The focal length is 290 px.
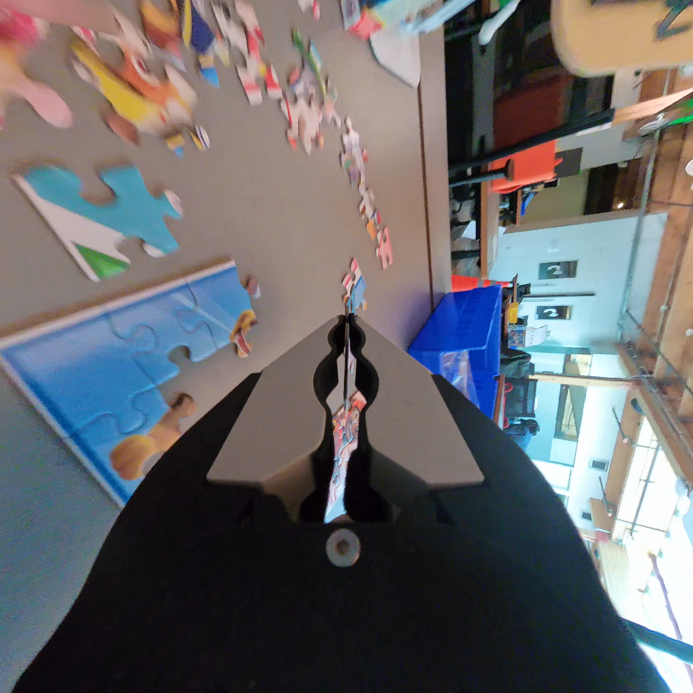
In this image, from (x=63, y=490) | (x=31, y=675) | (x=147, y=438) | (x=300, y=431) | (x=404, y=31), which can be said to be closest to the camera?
(x=31, y=675)

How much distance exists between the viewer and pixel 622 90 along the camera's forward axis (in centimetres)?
423.0

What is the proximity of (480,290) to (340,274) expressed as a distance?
16.27 inches

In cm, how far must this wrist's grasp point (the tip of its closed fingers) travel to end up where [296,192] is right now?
10.9

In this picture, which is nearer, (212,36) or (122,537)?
(122,537)

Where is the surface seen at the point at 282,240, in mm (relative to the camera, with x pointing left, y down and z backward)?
(42, -70, -192)

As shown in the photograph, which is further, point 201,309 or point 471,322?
point 471,322

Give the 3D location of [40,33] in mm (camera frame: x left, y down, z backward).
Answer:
(99, -101, -94)

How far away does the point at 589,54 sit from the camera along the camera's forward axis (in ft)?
0.804

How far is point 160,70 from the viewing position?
124mm

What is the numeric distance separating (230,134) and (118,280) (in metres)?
0.100

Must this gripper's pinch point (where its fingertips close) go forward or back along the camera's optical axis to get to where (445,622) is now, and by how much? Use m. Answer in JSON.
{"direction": "back", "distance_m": 0.111}

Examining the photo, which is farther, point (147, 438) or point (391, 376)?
point (147, 438)

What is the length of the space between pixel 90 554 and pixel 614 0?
48.1cm

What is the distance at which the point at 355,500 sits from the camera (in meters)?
0.249

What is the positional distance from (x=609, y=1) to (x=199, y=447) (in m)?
0.412

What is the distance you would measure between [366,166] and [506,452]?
295 mm

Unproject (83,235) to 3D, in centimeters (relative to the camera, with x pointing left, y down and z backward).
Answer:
(9.6, -4.0, -10.6)

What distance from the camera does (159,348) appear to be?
130 millimetres

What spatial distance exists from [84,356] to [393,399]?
0.114 m

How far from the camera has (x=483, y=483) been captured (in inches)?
2.51

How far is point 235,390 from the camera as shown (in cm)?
8.8

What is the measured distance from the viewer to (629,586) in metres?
4.987

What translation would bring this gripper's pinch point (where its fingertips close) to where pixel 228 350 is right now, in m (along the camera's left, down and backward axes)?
(0.066, 0.017, -0.008)

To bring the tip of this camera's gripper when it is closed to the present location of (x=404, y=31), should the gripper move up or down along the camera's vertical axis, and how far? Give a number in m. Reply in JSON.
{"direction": "up", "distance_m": 0.348}

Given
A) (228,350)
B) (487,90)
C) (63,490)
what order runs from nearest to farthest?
(63,490) → (228,350) → (487,90)

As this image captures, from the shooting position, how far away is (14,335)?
93 mm
